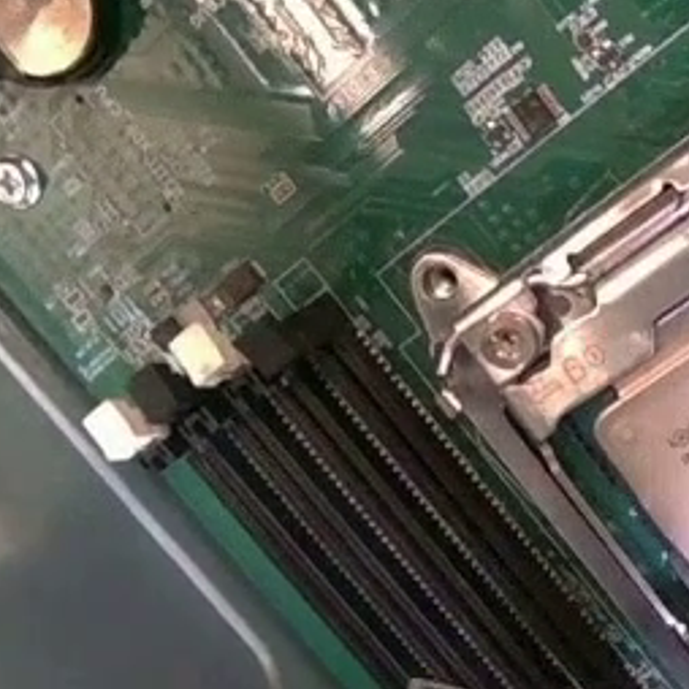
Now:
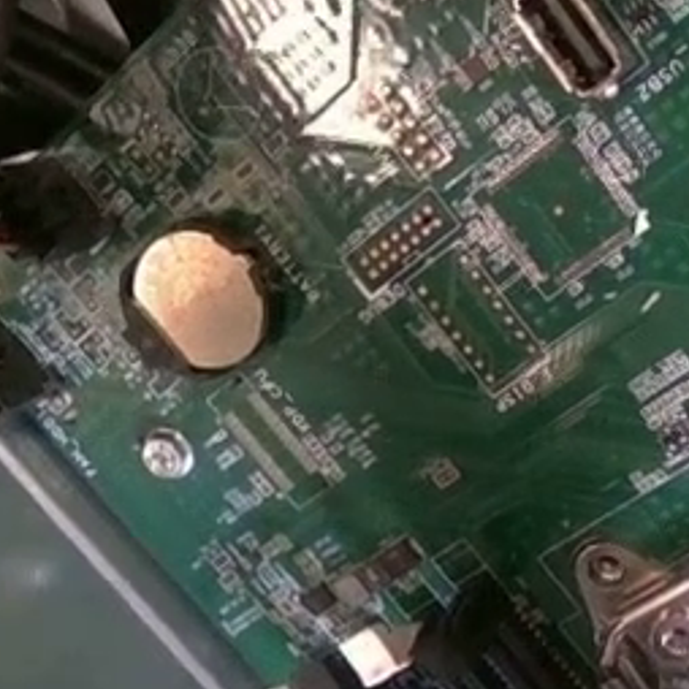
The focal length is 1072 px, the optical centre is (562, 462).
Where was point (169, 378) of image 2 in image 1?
[12, 98]
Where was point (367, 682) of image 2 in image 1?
[197, 382]
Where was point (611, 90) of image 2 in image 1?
out of view
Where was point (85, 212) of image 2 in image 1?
out of view
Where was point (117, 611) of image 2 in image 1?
out of view
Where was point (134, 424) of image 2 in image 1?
out of view
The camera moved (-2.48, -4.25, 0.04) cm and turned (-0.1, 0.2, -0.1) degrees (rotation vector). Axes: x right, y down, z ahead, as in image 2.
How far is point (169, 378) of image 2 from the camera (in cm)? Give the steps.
Same point in image 1: (12, 98)
Lens distortion: too large to triangulate
Depth ≈ 16.0 cm
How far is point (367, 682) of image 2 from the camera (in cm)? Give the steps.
Same point in image 1: (197, 382)
Lens distortion: small
Without the rotation = (197, 382) rotated by (0.1, -0.2, 0.1) degrees = (193, 379)
Disparity in y = 379 - 682 = -303 px
Pixels from centre = 379 - 462 = -83 px
Depth = (focal length × move down - pixels from centre × move ahead) / disparity = (1072 × (-4.25) - (-83) × 0.04) / (-303) = (-4556 - (-3.32)) / (-303) = -4552.68 / (-303) = 15.0 cm
